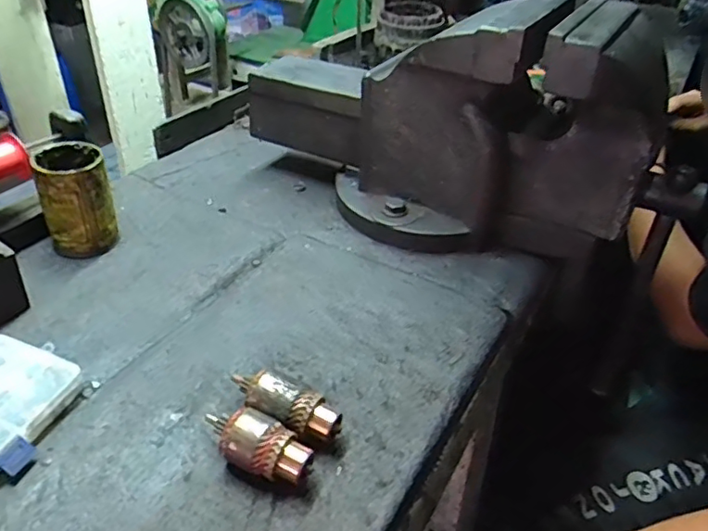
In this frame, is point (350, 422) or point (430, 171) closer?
point (350, 422)

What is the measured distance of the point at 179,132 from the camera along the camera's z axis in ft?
3.023

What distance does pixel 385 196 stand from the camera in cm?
75.3

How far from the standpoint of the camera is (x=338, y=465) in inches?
18.80

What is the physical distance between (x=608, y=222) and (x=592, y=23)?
0.214m

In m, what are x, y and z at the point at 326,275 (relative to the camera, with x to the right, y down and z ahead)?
(-0.032, 0.012, 0.672)

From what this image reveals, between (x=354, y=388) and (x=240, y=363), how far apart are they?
11.5 centimetres

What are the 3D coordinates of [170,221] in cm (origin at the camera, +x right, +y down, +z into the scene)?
(-24.4, -5.8, 75.3)

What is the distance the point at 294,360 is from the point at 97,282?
0.253 metres

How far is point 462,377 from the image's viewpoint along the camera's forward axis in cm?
55.6

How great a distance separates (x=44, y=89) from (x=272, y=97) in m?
0.620

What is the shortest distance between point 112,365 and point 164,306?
0.307 ft

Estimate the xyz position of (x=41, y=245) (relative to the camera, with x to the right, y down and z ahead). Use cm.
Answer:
(-37.5, -2.4, 67.8)

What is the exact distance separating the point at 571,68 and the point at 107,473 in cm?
53.2

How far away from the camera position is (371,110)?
2.293 feet

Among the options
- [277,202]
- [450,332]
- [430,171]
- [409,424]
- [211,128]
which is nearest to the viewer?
[409,424]

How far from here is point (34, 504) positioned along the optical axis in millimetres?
433

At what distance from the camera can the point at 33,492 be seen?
0.439 m

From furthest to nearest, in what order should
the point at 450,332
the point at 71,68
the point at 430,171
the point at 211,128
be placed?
the point at 71,68 → the point at 211,128 → the point at 430,171 → the point at 450,332

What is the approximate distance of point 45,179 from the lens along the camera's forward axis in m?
0.614

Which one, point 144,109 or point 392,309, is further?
point 144,109

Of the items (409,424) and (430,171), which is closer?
(409,424)

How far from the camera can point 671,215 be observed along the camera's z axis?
64.2 cm
